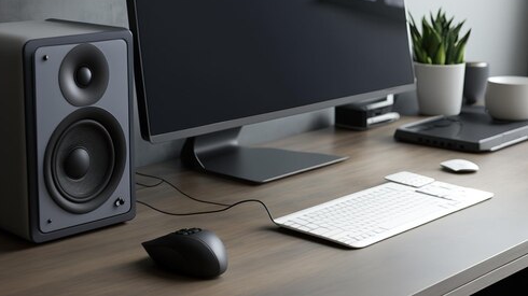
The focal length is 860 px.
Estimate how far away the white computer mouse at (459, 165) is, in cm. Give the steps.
Edge pixels: (440, 166), (478, 166)
True size: about 7.4 cm
Size in the image = 478 - 440 = 38 px
Distance = focal length * true size / size in the image = 860 * 7.4 / 38 = 167.5 cm
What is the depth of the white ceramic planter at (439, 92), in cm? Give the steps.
Edge pixels: (439, 64), (439, 115)
True size: about 12.7 cm
Size in the image = 115 - 64 = 51 px
Distance = focal length * true size / size in the image = 860 * 12.7 / 51 = 214.2 cm
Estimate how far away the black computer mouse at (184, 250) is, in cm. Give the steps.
Edge pixels: (142, 246), (225, 247)
True size: about 11.4 cm
Size in the image = sqrt((225 - 142)^2 + (247 - 246)^2) = 83 px
Distance = focal length * true size / size in the image = 860 * 11.4 / 83 = 118.1 cm
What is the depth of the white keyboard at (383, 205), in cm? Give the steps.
Edge pixels: (273, 220), (492, 194)
True size: about 36.6 cm
Size in the image = sqrt((492 - 273)^2 + (220 - 194)^2) = 221 px
Distance = focal length * true size / size in the image = 860 * 36.6 / 221 = 142.4 cm
